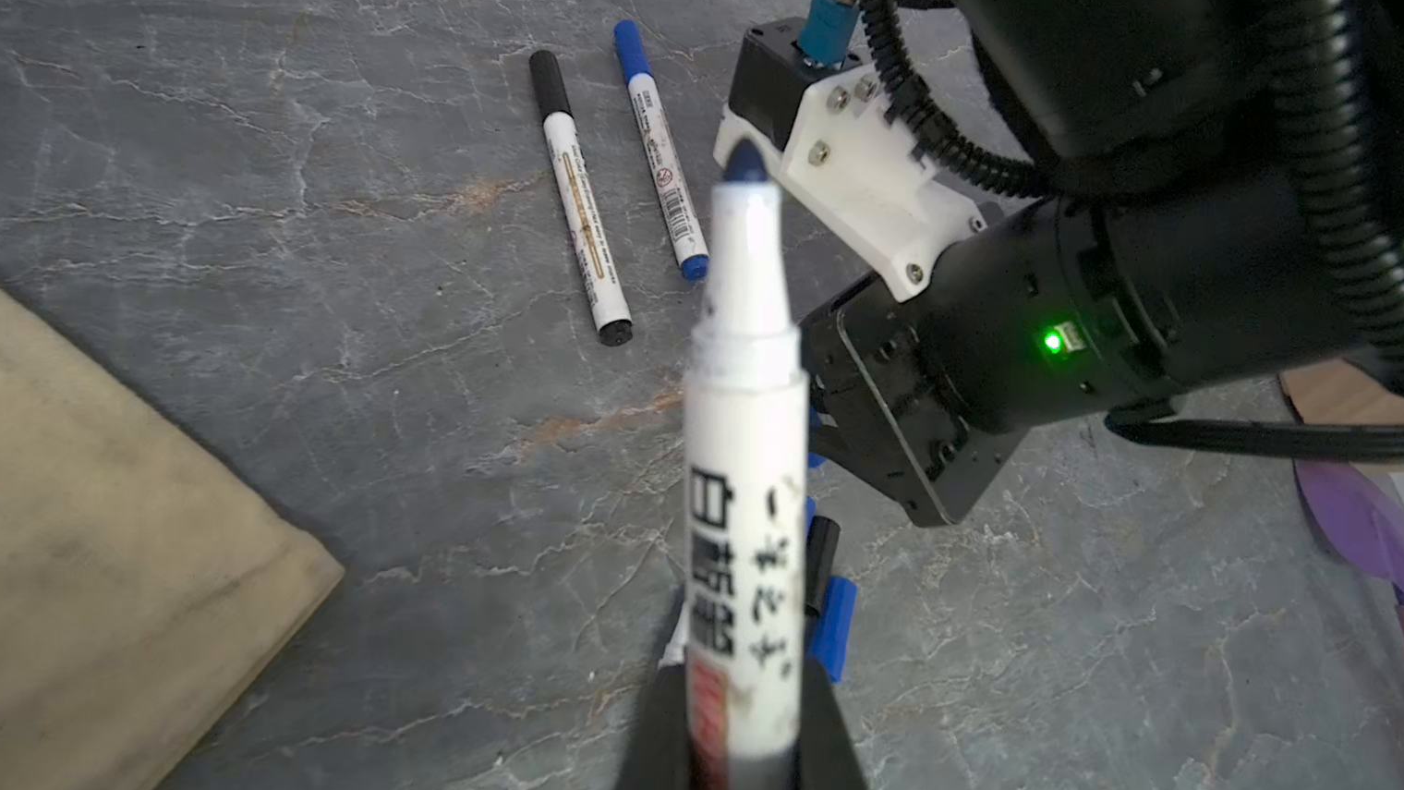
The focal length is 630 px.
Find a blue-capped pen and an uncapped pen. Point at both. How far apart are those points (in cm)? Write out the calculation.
Blue-capped pen: at (659, 149), depth: about 29.3 cm
Uncapped pen: at (744, 397), depth: about 6.1 cm
Gap in the image plane: about 9.7 cm
Depth gap = 29.3 - 6.1 = 23.2 cm
Total distance = sqrt(gap in the image plane^2 + depth gap^2) = sqrt(9.7^2 + 23.2^2) = 25.1 cm
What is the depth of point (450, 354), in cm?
22.8
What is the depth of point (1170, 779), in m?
0.286
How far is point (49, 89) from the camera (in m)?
0.209
